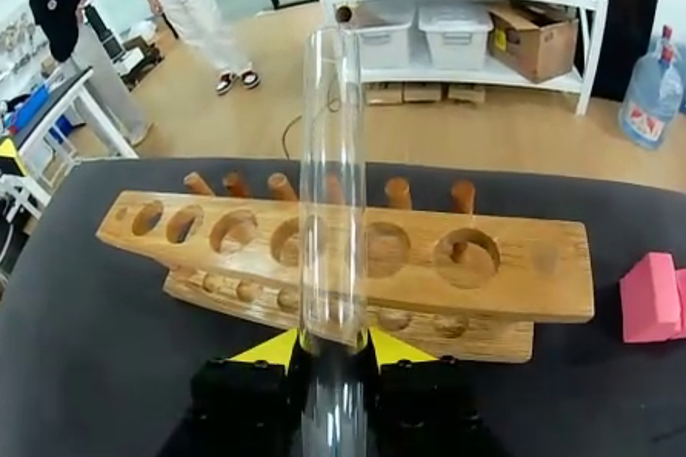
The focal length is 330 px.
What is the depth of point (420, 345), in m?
0.15
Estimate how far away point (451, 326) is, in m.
0.15
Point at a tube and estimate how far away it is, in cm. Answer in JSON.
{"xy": [334, 162], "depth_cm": 11.0}
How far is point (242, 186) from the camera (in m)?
0.17
